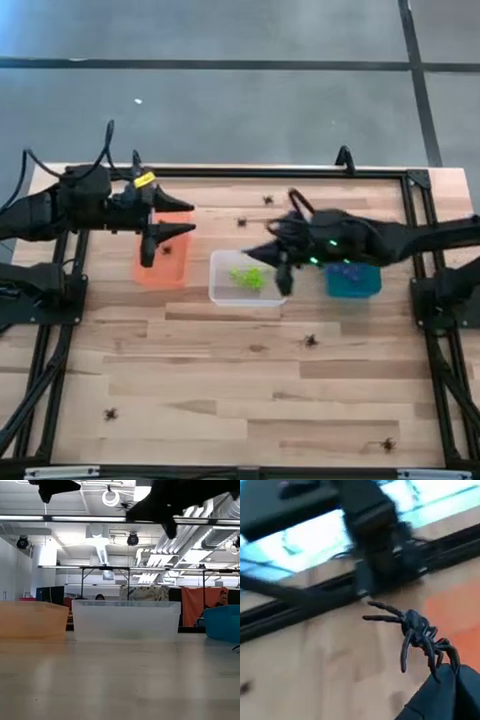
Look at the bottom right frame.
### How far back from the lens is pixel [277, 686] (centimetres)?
50.6cm

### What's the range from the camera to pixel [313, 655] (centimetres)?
52.9cm

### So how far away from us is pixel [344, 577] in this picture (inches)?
25.1in

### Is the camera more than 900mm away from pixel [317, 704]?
no

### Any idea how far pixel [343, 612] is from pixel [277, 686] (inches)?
6.3in

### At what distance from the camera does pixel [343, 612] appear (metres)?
0.585m

